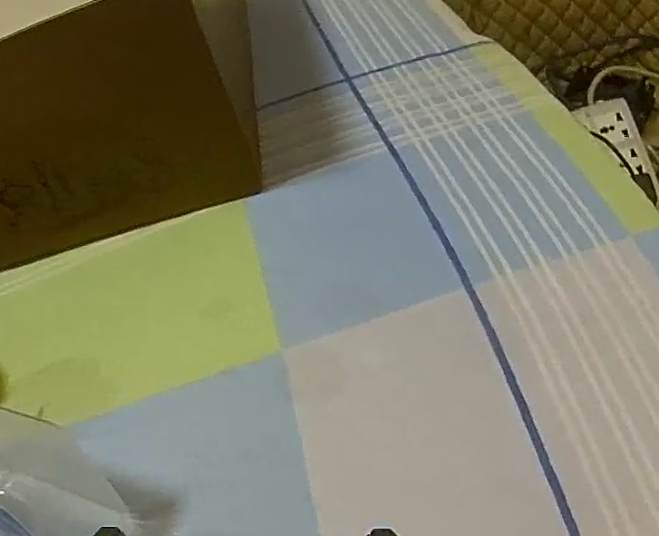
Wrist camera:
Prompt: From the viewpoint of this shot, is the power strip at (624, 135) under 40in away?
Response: Yes.

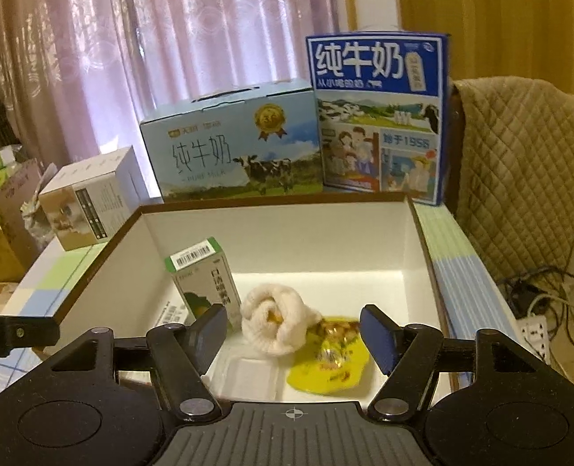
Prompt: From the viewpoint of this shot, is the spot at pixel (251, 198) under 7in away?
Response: No.

